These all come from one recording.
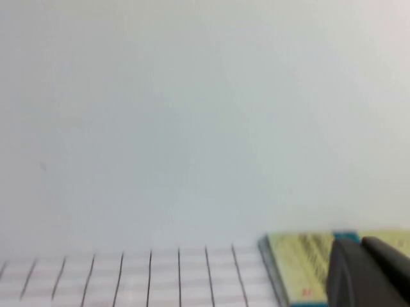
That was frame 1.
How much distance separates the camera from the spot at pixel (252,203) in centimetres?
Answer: 66.8
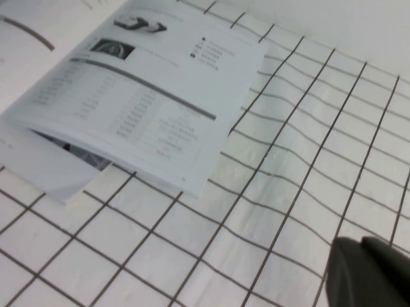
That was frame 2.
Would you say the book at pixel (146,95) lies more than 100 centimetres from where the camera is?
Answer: Nope.
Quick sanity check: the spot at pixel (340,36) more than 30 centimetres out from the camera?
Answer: Yep.
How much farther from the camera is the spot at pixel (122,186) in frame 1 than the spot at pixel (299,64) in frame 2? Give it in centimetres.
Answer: 8.8
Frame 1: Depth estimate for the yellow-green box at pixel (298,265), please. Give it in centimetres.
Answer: 62.0
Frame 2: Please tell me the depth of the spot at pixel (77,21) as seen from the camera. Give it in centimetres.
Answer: 48.7
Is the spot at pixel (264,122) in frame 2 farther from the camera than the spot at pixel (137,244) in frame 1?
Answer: Nope.
